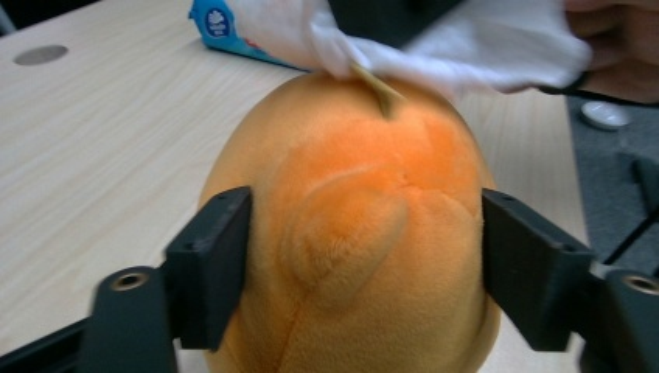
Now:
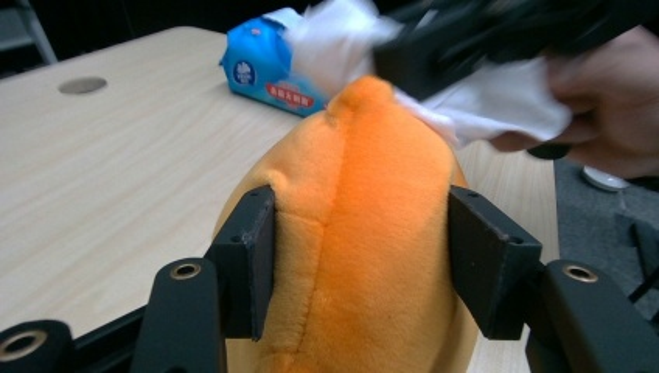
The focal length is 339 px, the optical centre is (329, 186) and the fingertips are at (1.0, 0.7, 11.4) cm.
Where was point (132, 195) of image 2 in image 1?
[106, 164]
